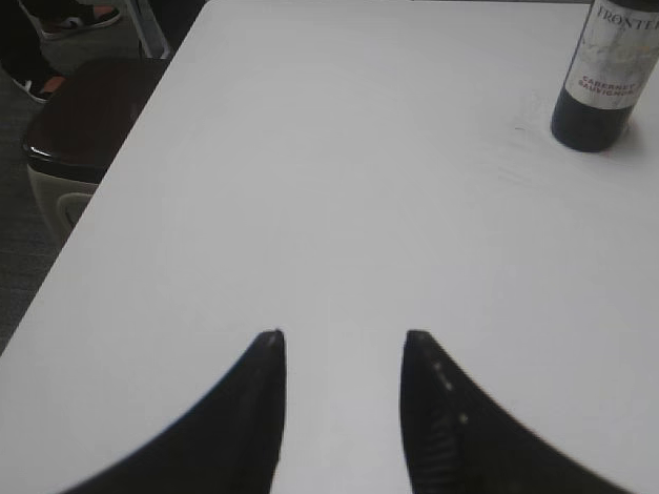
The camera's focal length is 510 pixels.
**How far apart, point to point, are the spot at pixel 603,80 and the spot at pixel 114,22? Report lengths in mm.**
2057 millimetres.

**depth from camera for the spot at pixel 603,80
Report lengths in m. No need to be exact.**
0.39 metres.

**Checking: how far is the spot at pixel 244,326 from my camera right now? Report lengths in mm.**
359 millimetres.

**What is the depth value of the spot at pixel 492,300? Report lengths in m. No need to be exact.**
0.36 metres.

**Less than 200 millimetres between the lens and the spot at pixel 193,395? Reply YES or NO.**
NO.

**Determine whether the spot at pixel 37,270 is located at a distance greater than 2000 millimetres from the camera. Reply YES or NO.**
NO.

